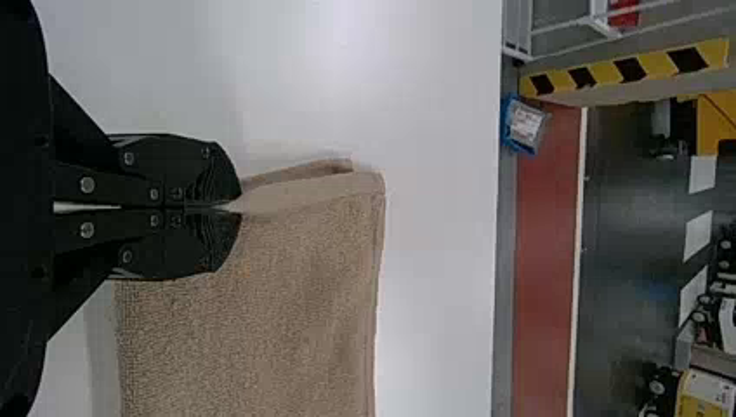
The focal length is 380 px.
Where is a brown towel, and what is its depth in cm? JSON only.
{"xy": [247, 337], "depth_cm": 22.9}
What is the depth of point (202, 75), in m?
0.202
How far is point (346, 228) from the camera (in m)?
0.269
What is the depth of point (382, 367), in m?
0.307
